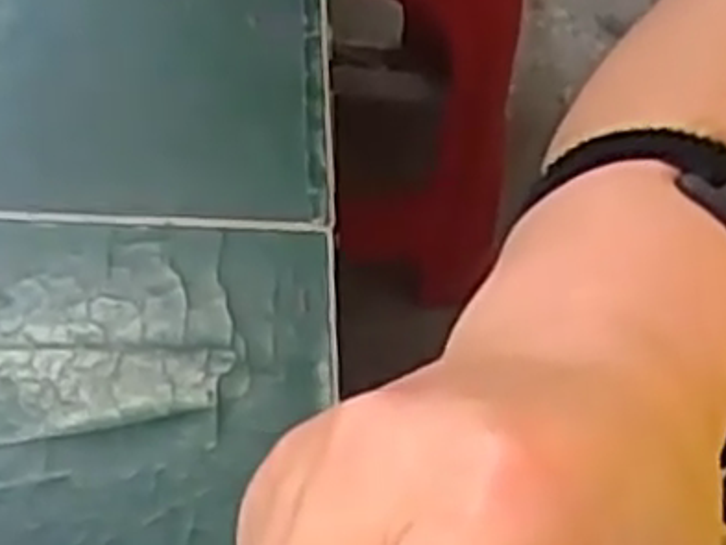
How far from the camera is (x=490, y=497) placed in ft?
0.59

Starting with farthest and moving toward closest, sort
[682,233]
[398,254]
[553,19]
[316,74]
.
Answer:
[553,19]
[398,254]
[316,74]
[682,233]

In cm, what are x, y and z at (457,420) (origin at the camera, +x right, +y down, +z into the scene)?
(1.4, 2.2, 19.1)

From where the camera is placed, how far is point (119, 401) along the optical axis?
12.01 inches

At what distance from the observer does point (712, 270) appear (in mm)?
267

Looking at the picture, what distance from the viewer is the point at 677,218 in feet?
0.90

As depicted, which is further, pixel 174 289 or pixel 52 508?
pixel 174 289

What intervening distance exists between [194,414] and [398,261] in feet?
3.04

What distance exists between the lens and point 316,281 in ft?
1.12

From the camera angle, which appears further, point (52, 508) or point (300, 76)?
point (300, 76)

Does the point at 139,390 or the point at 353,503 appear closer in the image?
the point at 353,503

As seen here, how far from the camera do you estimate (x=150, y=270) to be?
0.33 meters

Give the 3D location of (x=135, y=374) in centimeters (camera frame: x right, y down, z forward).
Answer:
(-5.5, 2.5, 30.9)

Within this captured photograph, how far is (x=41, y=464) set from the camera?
0.967ft

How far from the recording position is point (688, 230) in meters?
0.27

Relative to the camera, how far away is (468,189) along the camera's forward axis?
1.19 m

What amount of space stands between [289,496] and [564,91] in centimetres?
135.4

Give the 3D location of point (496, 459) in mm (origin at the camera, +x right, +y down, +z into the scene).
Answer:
(19, 26, 183)

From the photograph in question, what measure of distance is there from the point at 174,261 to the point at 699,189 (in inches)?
5.10

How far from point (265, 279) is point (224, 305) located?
16 mm

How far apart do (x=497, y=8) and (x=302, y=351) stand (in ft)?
2.48

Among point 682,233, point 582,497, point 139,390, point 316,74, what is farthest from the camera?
point 316,74
